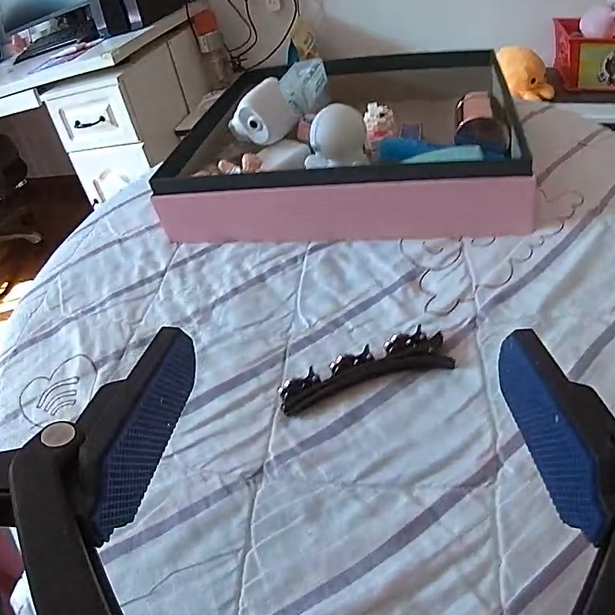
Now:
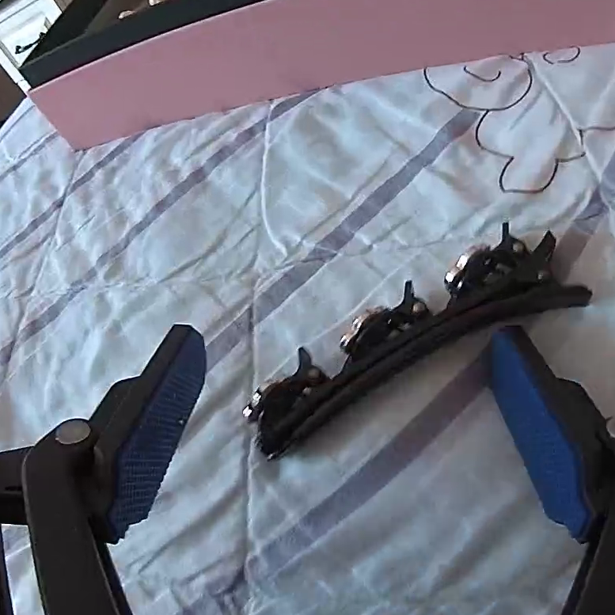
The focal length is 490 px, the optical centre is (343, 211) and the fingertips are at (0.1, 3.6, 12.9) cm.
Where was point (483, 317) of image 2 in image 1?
[401, 365]
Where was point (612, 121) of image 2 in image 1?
[496, 282]
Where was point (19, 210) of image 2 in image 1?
[126, 270]
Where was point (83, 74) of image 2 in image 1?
[191, 199]
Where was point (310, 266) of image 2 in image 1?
[319, 334]
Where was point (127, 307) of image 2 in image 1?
[212, 340]
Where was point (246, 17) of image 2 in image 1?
[302, 193]
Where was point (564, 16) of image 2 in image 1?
[489, 218]
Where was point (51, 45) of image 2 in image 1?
[168, 172]
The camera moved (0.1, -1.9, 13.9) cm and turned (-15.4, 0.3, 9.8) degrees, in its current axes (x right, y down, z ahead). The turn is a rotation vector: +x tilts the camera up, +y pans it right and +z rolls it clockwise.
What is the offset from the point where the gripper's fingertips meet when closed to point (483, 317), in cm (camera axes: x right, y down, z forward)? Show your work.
Same point in image 1: (401, 365)
Lens distortion: too large to triangulate
Depth: about 11.4 cm
Right of the camera: about 3.4 cm
Down from the camera: about 2.6 cm
Offset = (right, down, depth) - fingertips = (3.4, 2.6, 11.4) - (0.1, 3.6, 12.9) = (3.3, -1.0, -1.5) cm
Between the fingers? maybe
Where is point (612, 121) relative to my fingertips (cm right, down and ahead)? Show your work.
Same point in image 1: (496, 282)
Lens distortion: too large to triangulate
Depth: about 14.2 cm
Right of the camera: about 8.9 cm
Down from the camera: about -3.0 cm
Offset = (right, down, depth) - fingertips = (8.9, -3.0, 14.2) - (0.1, 3.6, 12.9) = (8.8, -6.6, 1.3) cm
Between the fingers? no
